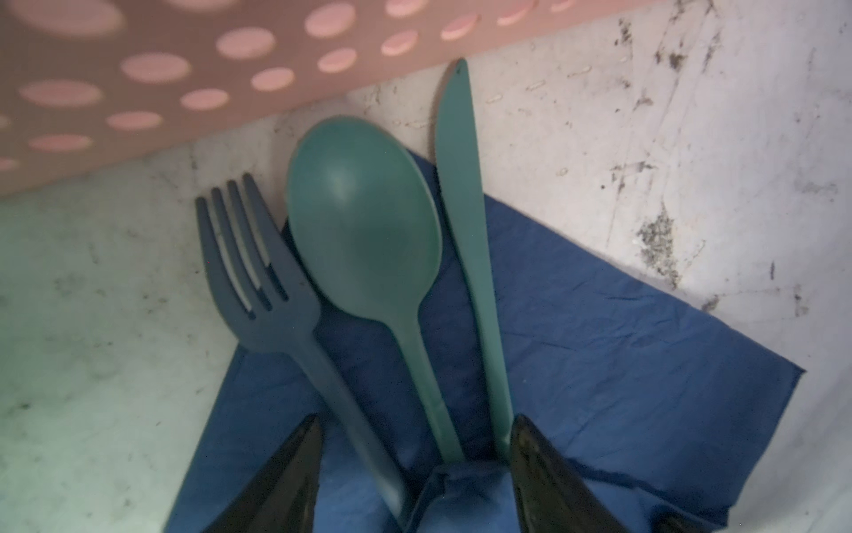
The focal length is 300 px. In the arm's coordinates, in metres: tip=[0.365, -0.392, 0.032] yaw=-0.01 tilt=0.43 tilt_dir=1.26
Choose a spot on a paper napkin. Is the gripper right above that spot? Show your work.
Paper napkin: pixel (600, 345)
Spot straight below the gripper: (413, 422)
Offset right in the picture ≈ 0.069 m
Offset up in the picture ≈ 0.021 m
Picture right, in the arm's axes = (cos(yaw), sin(yaw)) = (cos(-0.01), sin(-0.01)) = (1.000, -0.010)
Picture up, in the arm's axes = (-sin(yaw), cos(yaw)) = (0.010, 1.000)
Move = offset right × picture right + offset up × picture up = 0.069 × (1.000, -0.010) + 0.021 × (0.010, 1.000) = (0.069, 0.020) m
Target = tip + move = (0.365, -0.392) + (0.069, 0.020) = (0.434, -0.372) m
Length of the move = √(0.069² + 0.020²) = 0.072 m
Lined up (within 0.02 m)? 0.072 ≥ 0.02, so no
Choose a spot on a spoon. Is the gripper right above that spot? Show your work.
Spoon: pixel (364, 220)
Spot straight below the gripper: (413, 422)
Offset right in the picture ≈ -0.016 m
Offset up in the picture ≈ 0.062 m
Picture right, in the arm's axes = (cos(yaw), sin(yaw)) = (cos(-0.01), sin(-0.01)) = (1.000, -0.010)
Picture up, in the arm's axes = (-sin(yaw), cos(yaw)) = (0.010, 1.000)
Move = offset right × picture right + offset up × picture up = -0.016 × (1.000, -0.010) + 0.062 × (0.010, 1.000) = (-0.015, 0.062) m
Target = tip + move = (0.365, -0.392) + (-0.015, 0.062) = (0.350, -0.330) m
Length of the move = √((-0.015)² + 0.062²) = 0.064 m
Lined up (within 0.02 m)? 0.064 ≥ 0.02, so no
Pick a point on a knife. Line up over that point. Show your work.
Knife: pixel (460, 194)
Spot straight below the gripper: (413, 422)
Offset right in the picture ≈ 0.014 m
Offset up in the picture ≈ 0.070 m
Picture right, in the arm's axes = (cos(yaw), sin(yaw)) = (cos(-0.01), sin(-0.01)) = (1.000, -0.010)
Picture up, in the arm's axes = (-sin(yaw), cos(yaw)) = (0.010, 1.000)
Move = offset right × picture right + offset up × picture up = 0.014 × (1.000, -0.010) + 0.070 × (0.010, 1.000) = (0.015, 0.070) m
Target = tip + move = (0.365, -0.392) + (0.015, 0.070) = (0.380, -0.322) m
Length of the move = √(0.015² + 0.070²) = 0.072 m
Already lined up (within 0.02 m)? 0.072 ≥ 0.02, so no
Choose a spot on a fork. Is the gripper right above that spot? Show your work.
Fork: pixel (258, 272)
Spot straight below the gripper: (413, 422)
Offset right in the picture ≈ -0.043 m
Offset up in the picture ≈ 0.049 m
Picture right, in the arm's axes = (cos(yaw), sin(yaw)) = (cos(-0.01), sin(-0.01)) = (1.000, -0.010)
Picture up, in the arm's axes = (-sin(yaw), cos(yaw)) = (0.010, 1.000)
Move = offset right × picture right + offset up × picture up = -0.043 × (1.000, -0.010) + 0.049 × (0.010, 1.000) = (-0.043, 0.049) m
Target = tip + move = (0.365, -0.392) + (-0.043, 0.049) = (0.322, -0.343) m
Length of the move = √((-0.043)² + 0.049²) = 0.065 m
Lined up (within 0.02 m)? 0.065 ≥ 0.02, so no
